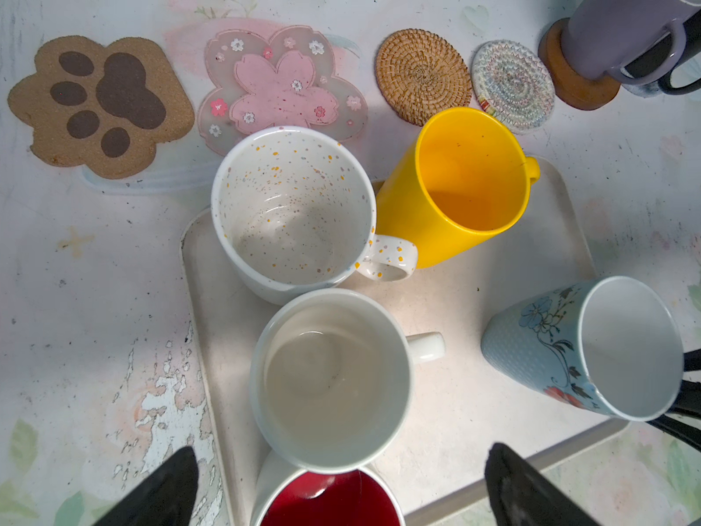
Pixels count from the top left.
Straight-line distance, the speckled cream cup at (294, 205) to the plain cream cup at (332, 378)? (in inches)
5.4
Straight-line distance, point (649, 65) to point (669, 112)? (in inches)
5.2
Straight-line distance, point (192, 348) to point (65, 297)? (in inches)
3.7
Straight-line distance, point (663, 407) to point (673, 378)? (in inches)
0.8
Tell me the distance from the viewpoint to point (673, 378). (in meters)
0.192
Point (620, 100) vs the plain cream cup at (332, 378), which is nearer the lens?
plain cream cup at (332, 378)
